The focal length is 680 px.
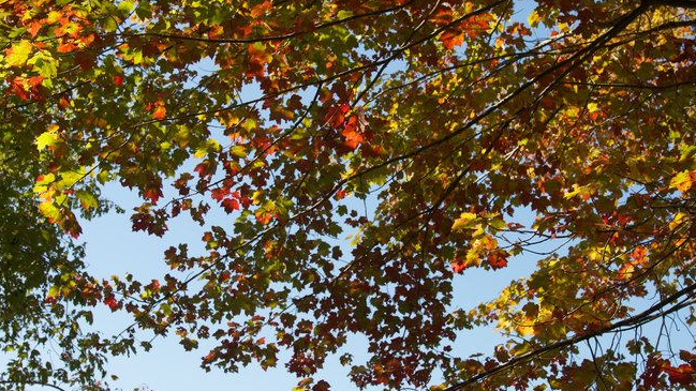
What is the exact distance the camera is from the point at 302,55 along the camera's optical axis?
4.86 metres

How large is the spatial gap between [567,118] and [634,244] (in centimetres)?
181

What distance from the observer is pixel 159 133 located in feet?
16.0

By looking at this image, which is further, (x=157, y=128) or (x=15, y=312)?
(x=15, y=312)

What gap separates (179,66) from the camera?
16.1 ft

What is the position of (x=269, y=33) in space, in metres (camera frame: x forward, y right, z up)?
(4.40, -0.51, 1.05)

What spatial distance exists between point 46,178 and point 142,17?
126 cm

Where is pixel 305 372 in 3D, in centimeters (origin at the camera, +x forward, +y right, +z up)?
(589, -38, -154)

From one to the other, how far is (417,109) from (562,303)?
79.0 inches

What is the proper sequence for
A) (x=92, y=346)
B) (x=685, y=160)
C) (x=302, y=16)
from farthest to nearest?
(x=92, y=346)
(x=302, y=16)
(x=685, y=160)

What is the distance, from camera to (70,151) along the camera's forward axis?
16.3 ft

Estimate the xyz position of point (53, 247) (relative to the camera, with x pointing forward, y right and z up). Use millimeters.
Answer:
(8161, -3607, -642)

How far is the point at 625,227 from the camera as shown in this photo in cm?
516

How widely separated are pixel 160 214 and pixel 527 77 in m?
3.05

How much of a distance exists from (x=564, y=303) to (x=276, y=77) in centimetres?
262

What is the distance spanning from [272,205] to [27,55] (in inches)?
74.6

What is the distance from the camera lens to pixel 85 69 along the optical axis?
381cm

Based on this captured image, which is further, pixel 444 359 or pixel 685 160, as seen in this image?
pixel 444 359

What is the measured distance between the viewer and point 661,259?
14.7ft

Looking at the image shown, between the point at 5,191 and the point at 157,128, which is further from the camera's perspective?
the point at 5,191

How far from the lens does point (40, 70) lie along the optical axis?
3519mm

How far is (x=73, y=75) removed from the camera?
4647 millimetres

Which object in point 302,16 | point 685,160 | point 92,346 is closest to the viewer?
point 685,160
